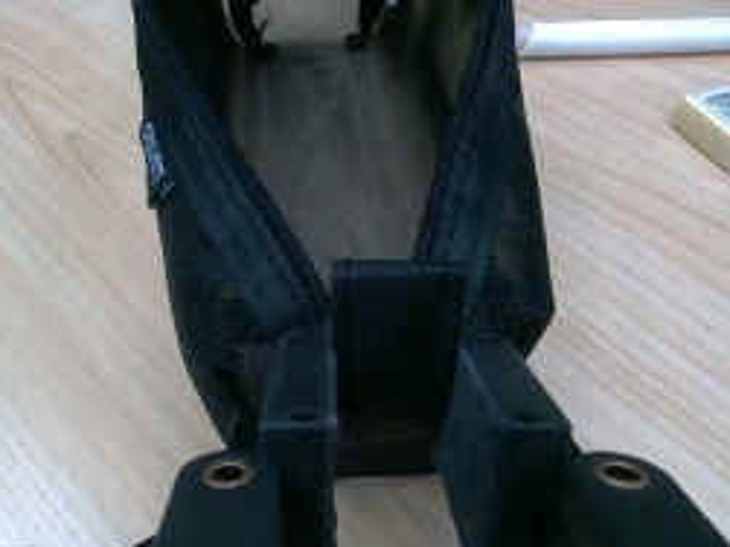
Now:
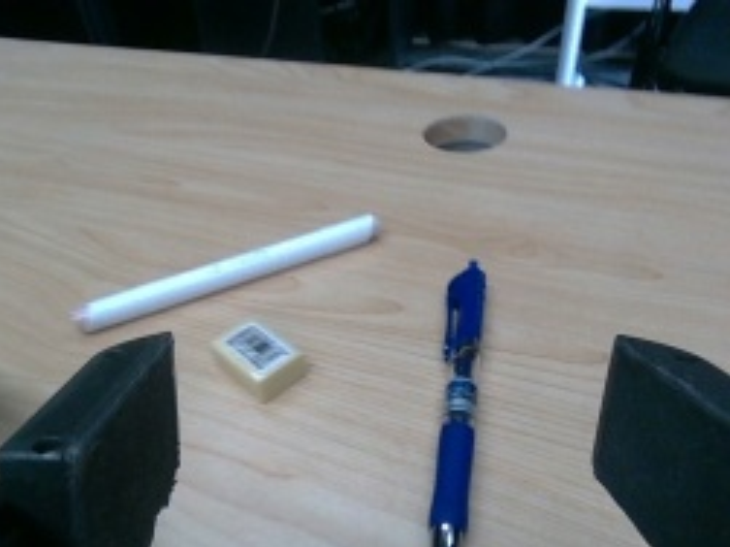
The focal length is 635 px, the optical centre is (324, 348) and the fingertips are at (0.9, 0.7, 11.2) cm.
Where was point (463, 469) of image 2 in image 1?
out of view
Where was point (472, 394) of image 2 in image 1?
out of view
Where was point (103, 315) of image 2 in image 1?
[542, 42]
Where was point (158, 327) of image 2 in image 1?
[595, 72]
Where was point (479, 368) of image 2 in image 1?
out of view
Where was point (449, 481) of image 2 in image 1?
out of view
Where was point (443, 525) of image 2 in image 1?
out of view
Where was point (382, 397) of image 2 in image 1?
out of view
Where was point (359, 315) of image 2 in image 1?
out of view
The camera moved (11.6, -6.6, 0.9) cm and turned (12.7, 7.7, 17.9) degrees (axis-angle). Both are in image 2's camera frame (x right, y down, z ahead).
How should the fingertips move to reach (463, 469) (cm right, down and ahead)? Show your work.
Same point in image 1: out of view, so can't triangulate
Estimated depth ≈ 19.7 cm
Right of the camera = (x - centre x) × depth / focal length = (463 - 324) × 19.7 / 635 = 4.3 cm
Down from the camera = (y - centre y) × depth / focal length = (469 - 348) × 19.7 / 635 = 3.8 cm
From the fingertips = (right, down, depth) - fingertips = (4.3, 3.8, 19.7) - (0.9, 0.7, 11.2) = (3.4, 3.1, 8.5) cm
Between the fingers? no
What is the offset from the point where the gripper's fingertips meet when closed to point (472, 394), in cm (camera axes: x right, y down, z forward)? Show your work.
Same point in image 1: out of view, so can't triangulate
Estimated depth ≈ 21.9 cm
Right of the camera = (x - centre x) × depth / focal length = (472 - 324) × 21.9 / 635 = 5.1 cm
Down from the camera = (y - centre y) × depth / focal length = (394 - 348) × 21.9 / 635 = 1.6 cm
From the fingertips = (right, down, depth) - fingertips = (5.1, 1.6, 21.9) - (0.9, 0.7, 11.2) = (4.2, 0.9, 10.7) cm
Between the fingers? no
